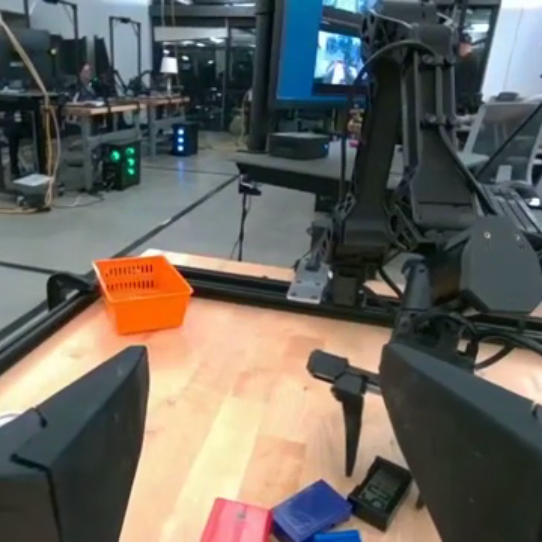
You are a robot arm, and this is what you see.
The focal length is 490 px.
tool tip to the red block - 0.30 meters
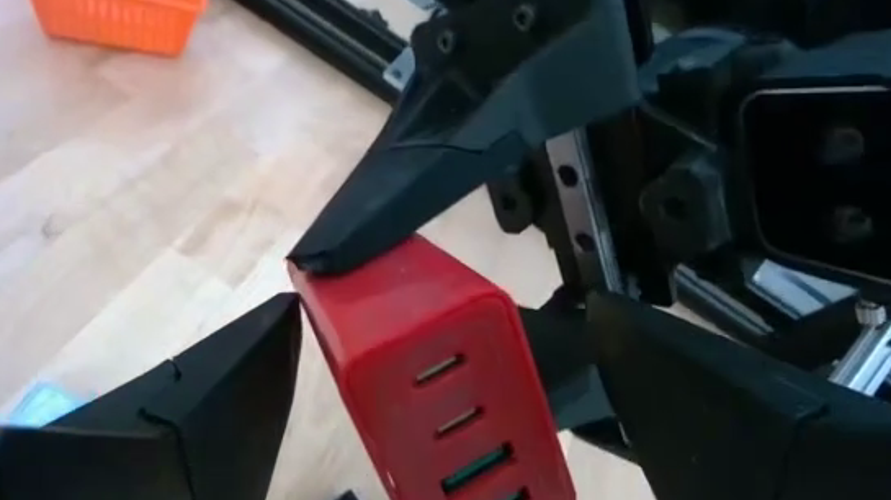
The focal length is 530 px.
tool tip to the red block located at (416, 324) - 0.04 meters
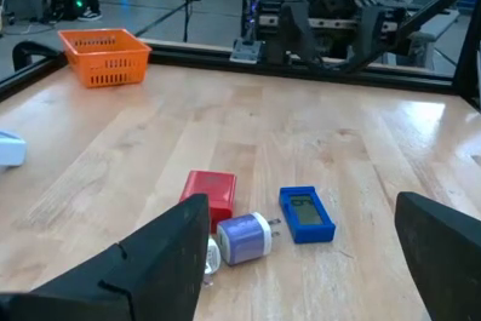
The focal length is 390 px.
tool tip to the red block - 0.26 meters
